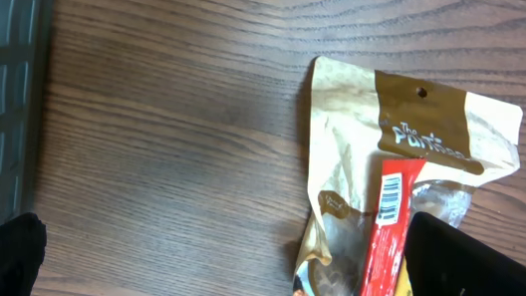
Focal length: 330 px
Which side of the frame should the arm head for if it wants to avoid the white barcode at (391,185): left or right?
left
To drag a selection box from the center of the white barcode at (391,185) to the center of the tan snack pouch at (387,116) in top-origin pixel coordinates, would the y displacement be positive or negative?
negative
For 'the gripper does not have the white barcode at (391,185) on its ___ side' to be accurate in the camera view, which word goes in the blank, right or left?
left
